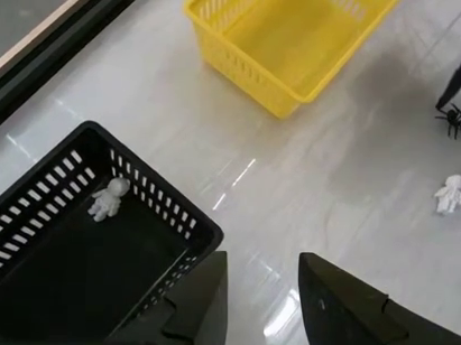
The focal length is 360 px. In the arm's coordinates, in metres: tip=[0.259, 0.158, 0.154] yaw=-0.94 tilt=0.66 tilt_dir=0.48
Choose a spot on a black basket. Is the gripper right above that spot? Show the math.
Black basket: at (49, 258)
Where the gripper would land: (221, 298)
Error right in the picture ≈ -0.119 m
Error up in the picture ≈ 0.025 m
Picture right, in the arm's axes = (cos(yaw), sin(yaw)) = (cos(-0.94), sin(-0.94)) = (0.590, -0.808)
Picture up, in the arm's axes = (-sin(yaw), cos(yaw)) = (0.808, 0.590)
Move = error right × picture right + error up × picture up = -0.119 × (0.590, -0.808) + 0.025 × (0.808, 0.590) = (-0.050, 0.111) m
Goal = tip + move = (0.259, 0.158) + (-0.050, 0.111) = (0.209, 0.269) m
Distance to move = √((-0.050)² + 0.111²) = 0.122 m
Lined up (within 0.02 m)? 0.122 ≥ 0.02, so no
